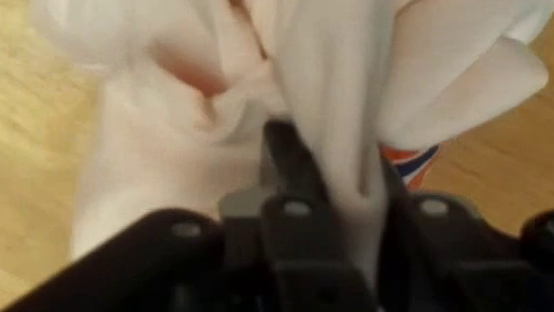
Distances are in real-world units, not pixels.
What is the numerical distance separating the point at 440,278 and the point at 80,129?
0.337 metres

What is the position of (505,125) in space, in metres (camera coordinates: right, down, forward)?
(0.119, -0.017, 0.434)

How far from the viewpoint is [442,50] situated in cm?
16.8

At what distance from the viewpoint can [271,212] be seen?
12.9 centimetres

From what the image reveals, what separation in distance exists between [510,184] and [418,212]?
327 millimetres

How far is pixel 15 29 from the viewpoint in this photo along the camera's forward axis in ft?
1.337

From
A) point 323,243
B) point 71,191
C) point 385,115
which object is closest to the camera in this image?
point 323,243

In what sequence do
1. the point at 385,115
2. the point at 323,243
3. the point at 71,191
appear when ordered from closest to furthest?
the point at 323,243 → the point at 385,115 → the point at 71,191

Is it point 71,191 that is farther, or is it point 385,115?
point 71,191

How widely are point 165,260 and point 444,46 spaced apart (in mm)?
83

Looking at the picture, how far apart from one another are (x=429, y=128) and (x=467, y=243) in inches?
2.08

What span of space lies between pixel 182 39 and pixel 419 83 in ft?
0.180

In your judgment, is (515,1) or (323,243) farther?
(515,1)

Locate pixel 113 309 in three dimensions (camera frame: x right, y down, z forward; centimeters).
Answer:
(-2.1, 2.0, 10.2)

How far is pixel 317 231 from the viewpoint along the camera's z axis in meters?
0.125

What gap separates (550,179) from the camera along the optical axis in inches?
17.50

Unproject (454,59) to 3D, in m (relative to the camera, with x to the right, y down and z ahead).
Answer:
(0.037, -0.020, 0.169)

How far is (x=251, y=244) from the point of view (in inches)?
4.98

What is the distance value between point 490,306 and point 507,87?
8.6 cm

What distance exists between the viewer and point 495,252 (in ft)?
0.401

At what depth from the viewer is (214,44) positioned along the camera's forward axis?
0.183 meters

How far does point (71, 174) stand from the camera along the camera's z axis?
43.0cm
